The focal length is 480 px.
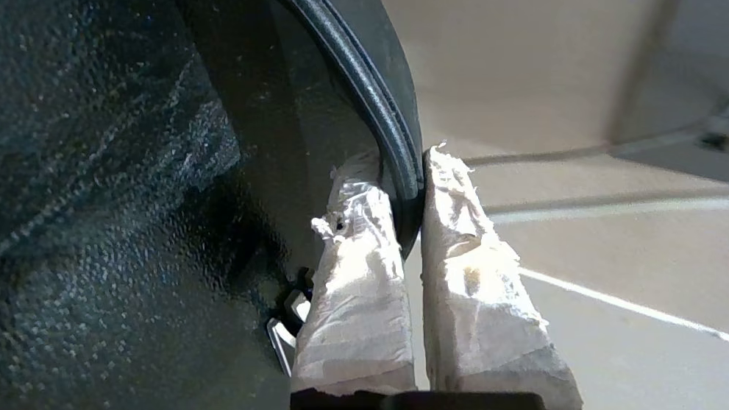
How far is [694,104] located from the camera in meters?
0.251

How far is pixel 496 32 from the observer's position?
10.10 inches

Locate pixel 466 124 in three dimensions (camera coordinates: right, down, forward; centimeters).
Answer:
(7.1, -5.6, 33.1)

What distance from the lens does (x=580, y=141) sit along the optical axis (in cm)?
30.6

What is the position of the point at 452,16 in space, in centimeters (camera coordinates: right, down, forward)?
(4.9, -10.3, 25.9)

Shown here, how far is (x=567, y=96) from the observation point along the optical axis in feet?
0.908

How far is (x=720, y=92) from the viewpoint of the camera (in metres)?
0.239

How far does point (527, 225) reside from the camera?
0.419m

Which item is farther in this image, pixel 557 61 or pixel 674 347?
pixel 674 347

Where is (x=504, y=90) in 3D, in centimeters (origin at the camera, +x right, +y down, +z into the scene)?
(8.7, -7.0, 29.1)

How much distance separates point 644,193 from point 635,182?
0.048 feet

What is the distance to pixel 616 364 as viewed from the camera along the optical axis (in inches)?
17.40

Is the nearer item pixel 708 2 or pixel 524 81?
pixel 708 2

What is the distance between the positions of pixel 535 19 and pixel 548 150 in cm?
10.9

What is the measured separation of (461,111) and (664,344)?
314 millimetres

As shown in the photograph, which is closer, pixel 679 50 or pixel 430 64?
pixel 679 50

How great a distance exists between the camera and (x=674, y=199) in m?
0.322

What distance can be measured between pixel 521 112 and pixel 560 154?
48 millimetres

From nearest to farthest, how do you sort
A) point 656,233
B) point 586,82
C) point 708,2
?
point 708,2 < point 586,82 < point 656,233

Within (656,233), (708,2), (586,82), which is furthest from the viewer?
(656,233)

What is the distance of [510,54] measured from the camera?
26.5 centimetres

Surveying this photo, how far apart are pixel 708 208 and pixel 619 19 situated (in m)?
0.171
